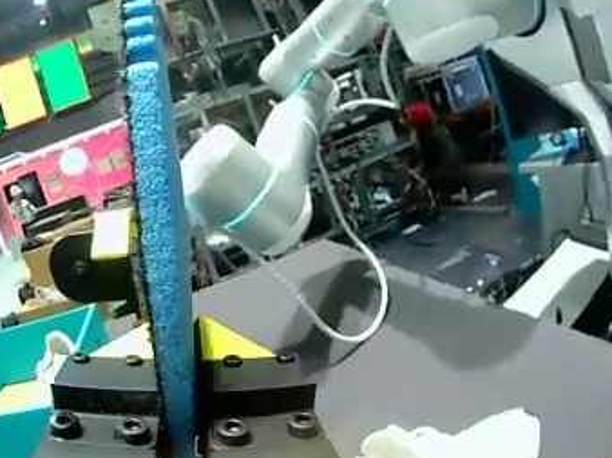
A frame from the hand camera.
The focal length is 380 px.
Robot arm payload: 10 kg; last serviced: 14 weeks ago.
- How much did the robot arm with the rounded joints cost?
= Can't tell from the photo.
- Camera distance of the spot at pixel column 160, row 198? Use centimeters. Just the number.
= 6.4
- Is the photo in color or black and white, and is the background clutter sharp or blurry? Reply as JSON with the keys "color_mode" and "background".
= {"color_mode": "color", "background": "blurry"}
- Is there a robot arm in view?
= Yes, a robot arm is in view.
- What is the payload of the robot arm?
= 10 kg
